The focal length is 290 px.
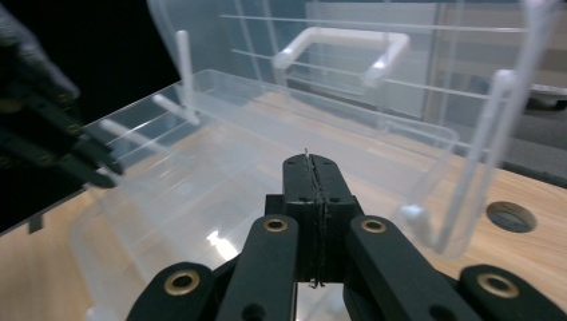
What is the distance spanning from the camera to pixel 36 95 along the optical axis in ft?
0.666

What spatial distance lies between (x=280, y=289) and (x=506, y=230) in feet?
1.277

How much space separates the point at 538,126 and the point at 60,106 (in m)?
1.800

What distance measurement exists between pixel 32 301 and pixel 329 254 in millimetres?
449

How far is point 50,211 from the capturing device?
0.497 metres

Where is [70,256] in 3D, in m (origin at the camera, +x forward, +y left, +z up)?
(0.408, 0.301, -0.136)

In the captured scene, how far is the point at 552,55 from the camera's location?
1.013 meters

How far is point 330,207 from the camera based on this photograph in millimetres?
81

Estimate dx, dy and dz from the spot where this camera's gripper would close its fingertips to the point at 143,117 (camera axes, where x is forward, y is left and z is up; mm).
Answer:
(214, 166, 55)

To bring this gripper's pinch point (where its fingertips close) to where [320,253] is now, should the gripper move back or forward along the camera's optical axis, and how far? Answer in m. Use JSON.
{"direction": "back", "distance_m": 0.029}

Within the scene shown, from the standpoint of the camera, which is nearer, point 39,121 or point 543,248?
point 39,121

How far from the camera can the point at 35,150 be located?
0.203 meters

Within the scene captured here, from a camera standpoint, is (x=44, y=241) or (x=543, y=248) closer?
(x=543, y=248)

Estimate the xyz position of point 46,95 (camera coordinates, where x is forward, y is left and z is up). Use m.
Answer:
(0.206, 0.169, 0.046)

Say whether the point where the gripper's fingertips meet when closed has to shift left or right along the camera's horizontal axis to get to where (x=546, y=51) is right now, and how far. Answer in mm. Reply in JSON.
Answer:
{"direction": "right", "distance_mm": 920}

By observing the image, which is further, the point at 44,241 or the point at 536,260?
the point at 44,241

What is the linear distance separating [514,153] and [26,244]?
1.629 m

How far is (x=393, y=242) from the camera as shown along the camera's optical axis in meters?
0.066

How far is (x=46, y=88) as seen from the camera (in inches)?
8.14

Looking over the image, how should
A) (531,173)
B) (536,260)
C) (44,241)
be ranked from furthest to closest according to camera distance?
(531,173), (44,241), (536,260)

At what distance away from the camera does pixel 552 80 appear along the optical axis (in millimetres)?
1046

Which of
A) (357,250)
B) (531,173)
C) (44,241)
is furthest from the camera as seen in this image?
(531,173)

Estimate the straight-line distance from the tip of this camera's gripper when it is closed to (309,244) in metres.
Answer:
0.034

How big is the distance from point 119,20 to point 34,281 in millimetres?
435

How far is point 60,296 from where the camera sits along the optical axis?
1.173ft

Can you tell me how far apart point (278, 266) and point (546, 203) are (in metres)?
0.440

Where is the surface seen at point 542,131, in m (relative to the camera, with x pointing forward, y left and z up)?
(1.336, -1.201, 0.132)
